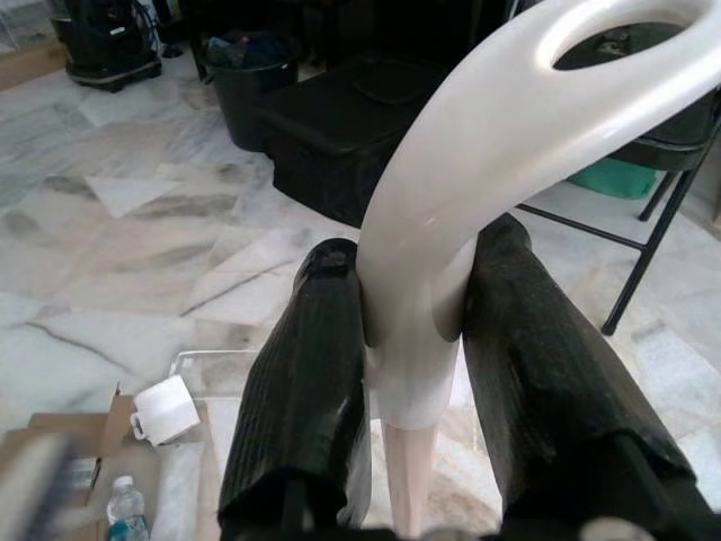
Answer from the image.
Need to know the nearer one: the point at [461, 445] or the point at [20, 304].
The point at [461, 445]
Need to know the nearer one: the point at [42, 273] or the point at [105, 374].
The point at [105, 374]
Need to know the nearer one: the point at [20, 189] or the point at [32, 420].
The point at [32, 420]
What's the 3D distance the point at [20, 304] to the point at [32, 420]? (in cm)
Around 32.6 cm
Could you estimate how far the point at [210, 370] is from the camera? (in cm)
Around 87.2 cm
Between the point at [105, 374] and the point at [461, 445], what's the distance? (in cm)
Around 68.1 cm
